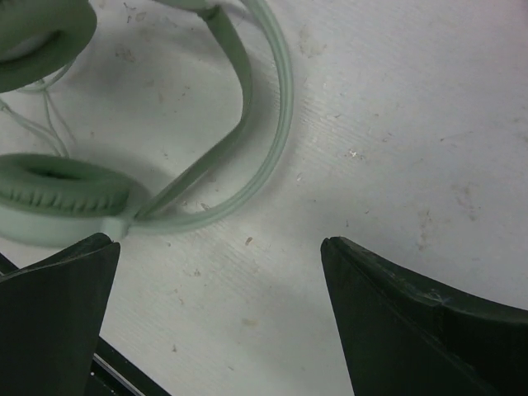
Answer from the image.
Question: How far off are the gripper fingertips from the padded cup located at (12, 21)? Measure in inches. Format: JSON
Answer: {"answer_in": 6}

